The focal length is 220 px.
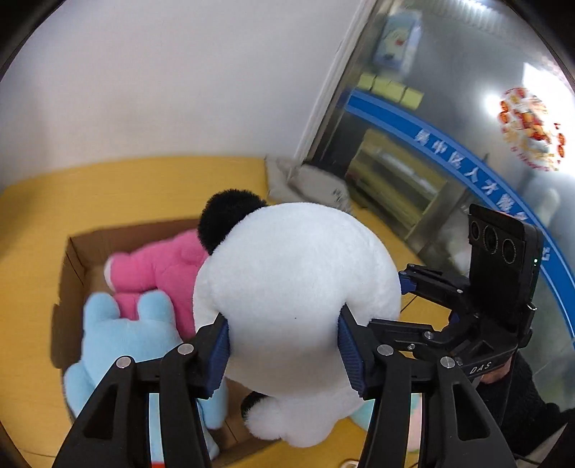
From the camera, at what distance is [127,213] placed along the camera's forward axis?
0.42 metres

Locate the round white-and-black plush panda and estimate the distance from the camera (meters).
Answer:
(298, 306), 0.097 meters

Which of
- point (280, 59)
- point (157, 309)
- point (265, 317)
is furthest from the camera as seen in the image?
point (280, 59)

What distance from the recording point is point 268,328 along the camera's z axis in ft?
0.32

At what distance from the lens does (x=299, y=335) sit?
0.322 feet

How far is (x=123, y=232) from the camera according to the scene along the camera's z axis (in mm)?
289

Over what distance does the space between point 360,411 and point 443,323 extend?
0.49 metres

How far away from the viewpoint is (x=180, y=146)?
0.68 m

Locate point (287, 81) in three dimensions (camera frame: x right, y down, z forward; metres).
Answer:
(0.012, -0.655, 0.699)

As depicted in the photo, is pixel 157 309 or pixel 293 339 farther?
pixel 157 309

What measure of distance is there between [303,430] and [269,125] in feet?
3.12

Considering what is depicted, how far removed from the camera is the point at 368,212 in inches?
34.53

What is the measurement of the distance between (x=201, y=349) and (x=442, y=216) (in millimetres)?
871

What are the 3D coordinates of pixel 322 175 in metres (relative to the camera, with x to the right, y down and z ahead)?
(0.146, -0.276, 0.808)

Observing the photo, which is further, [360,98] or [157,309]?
[360,98]

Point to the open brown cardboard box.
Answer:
(77, 252)

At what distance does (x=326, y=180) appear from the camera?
2.597ft

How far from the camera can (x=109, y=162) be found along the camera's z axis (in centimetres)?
53.7

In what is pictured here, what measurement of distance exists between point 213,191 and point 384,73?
889 mm
